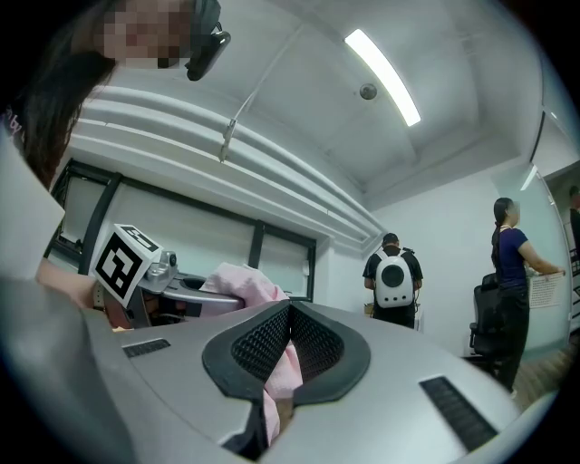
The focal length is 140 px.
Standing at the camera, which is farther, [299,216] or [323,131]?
[323,131]

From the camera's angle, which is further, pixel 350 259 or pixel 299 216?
pixel 350 259

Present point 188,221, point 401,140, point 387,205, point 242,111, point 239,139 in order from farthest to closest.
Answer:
point 387,205, point 401,140, point 242,111, point 188,221, point 239,139

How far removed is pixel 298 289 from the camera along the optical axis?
1776mm

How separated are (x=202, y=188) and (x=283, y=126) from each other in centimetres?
154.2

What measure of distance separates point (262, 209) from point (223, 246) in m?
0.558

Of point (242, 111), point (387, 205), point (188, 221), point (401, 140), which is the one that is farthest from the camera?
point (387, 205)

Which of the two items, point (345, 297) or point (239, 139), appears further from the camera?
point (345, 297)

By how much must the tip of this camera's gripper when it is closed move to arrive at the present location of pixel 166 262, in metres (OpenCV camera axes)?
(-0.157, -0.014, 0.034)

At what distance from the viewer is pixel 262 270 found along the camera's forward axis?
1.537 m

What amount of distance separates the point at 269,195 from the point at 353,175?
2.046 metres

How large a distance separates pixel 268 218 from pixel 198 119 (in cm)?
109.9

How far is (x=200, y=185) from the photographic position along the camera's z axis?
1007 mm

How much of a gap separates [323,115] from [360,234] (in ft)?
6.492

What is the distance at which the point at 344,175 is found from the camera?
2.447 m

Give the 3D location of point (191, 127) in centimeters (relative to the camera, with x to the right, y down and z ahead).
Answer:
(-72.3, -76.3, 71.5)

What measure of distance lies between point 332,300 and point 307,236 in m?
0.922

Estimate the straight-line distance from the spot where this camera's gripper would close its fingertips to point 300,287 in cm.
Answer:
184.4

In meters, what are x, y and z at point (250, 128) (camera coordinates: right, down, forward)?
(-0.503, -1.285, 1.415)

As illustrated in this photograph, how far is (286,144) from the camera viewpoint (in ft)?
5.612

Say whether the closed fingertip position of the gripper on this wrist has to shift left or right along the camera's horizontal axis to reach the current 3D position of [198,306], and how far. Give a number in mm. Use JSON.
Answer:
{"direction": "left", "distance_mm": 102}

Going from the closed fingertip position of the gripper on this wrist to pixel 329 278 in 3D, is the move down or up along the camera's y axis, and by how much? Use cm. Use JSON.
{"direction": "down", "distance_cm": 53.9}

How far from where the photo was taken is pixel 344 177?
8.016ft

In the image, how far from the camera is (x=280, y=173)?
3.731 feet

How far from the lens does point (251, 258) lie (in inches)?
56.04

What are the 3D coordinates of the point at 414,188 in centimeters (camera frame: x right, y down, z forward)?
(212.4, -74.9, 183.2)

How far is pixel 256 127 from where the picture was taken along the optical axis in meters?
1.463
